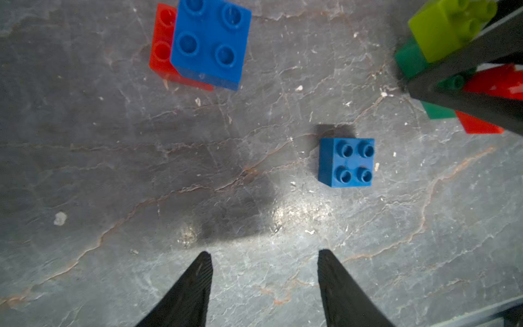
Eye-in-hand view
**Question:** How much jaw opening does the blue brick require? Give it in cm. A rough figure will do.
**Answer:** 4

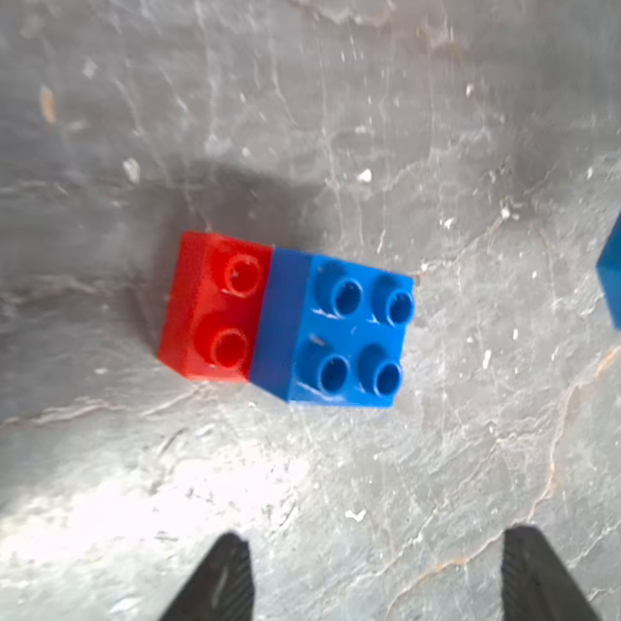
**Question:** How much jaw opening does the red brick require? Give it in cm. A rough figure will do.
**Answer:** 2

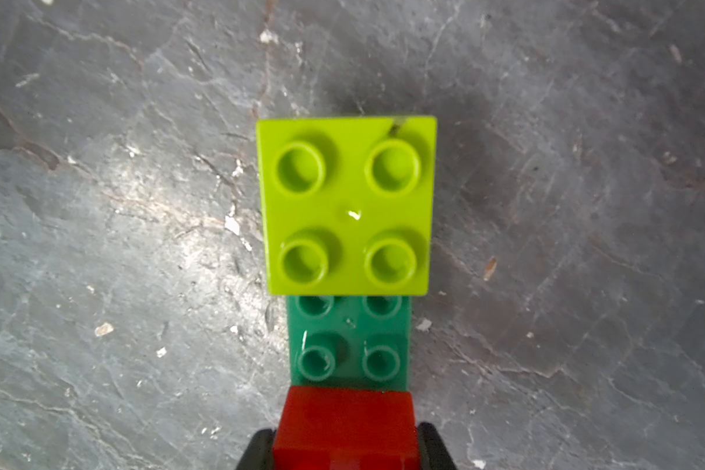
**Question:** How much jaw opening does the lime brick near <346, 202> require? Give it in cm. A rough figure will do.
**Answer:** 3

